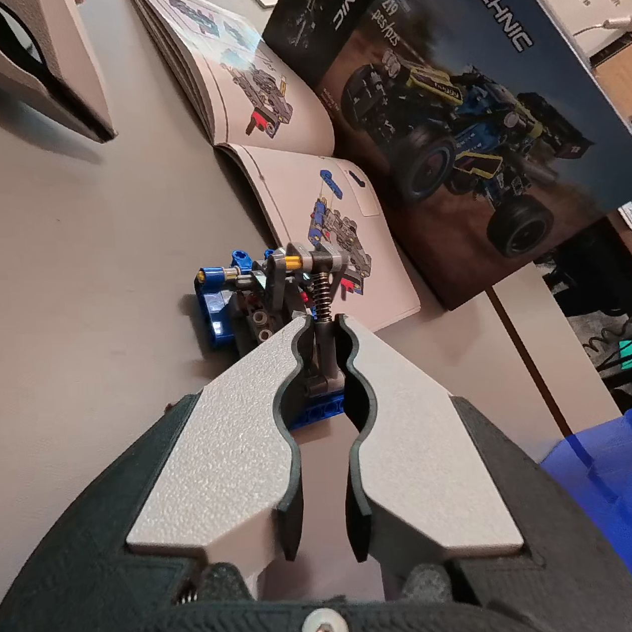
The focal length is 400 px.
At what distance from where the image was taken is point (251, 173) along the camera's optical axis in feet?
0.744

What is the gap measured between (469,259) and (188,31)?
0.222 meters

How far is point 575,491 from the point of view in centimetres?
19.2

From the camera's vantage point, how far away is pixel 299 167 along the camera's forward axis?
0.255 meters

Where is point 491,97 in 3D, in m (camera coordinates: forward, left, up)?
(0.249, -0.104, 0.126)

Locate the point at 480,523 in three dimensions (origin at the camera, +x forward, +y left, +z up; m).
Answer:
(0.063, -0.027, -0.035)

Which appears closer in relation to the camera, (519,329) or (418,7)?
(418,7)

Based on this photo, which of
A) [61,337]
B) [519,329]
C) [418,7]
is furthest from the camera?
[519,329]

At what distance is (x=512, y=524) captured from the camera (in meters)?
0.063

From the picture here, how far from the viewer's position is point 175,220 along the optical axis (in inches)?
7.71

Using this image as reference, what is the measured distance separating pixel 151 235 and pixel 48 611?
0.508 feet

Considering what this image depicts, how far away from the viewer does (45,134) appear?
0.177m

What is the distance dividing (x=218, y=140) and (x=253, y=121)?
0.029 metres

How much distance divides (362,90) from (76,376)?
260mm

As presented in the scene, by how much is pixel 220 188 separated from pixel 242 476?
0.185m

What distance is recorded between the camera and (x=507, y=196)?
0.847 feet

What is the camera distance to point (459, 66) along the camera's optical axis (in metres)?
0.254

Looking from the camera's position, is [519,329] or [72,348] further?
[519,329]

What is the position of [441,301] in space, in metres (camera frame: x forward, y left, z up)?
(0.315, -0.099, 0.009)

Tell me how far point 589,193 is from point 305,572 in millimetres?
248

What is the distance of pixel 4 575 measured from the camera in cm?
10.0

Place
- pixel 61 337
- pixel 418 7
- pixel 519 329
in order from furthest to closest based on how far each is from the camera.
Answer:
pixel 519 329 > pixel 418 7 > pixel 61 337
